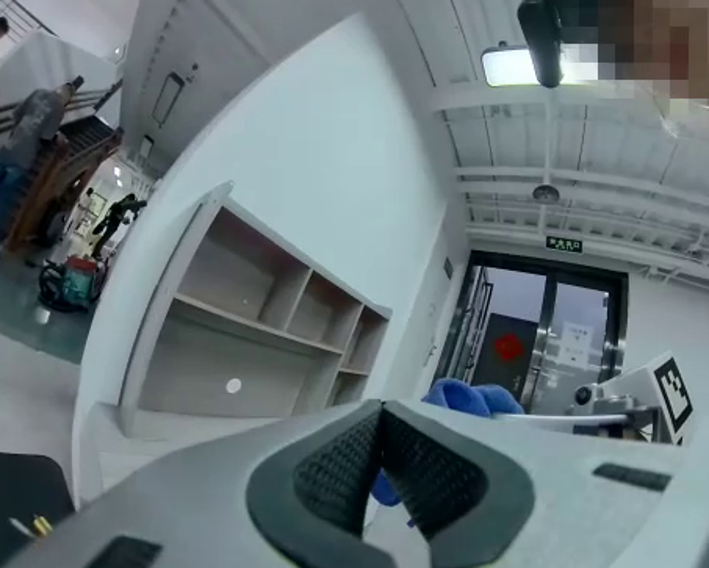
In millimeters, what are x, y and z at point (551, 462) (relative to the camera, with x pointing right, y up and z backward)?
(49, -46, -39)

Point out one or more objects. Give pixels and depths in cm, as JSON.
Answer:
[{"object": "blue cloth", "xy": [473, 395], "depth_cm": 12.1}]

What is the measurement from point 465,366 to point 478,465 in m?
2.909

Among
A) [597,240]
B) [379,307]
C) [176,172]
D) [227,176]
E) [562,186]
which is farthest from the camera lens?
[597,240]

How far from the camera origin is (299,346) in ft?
2.864

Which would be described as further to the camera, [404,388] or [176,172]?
[404,388]

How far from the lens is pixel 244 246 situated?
0.661 meters

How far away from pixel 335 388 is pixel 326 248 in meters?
0.675

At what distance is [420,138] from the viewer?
132.8cm

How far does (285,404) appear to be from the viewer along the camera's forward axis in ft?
2.833

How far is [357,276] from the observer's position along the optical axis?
1.085m

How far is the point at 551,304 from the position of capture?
216.1cm

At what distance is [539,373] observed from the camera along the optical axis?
199.6cm

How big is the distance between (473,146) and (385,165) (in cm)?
120.9

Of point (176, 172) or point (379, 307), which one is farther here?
point (379, 307)

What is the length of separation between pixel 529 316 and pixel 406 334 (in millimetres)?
1745

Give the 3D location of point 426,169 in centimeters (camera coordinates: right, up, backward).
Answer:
(47.1, 77.8, -145.6)

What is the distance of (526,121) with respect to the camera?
1275mm
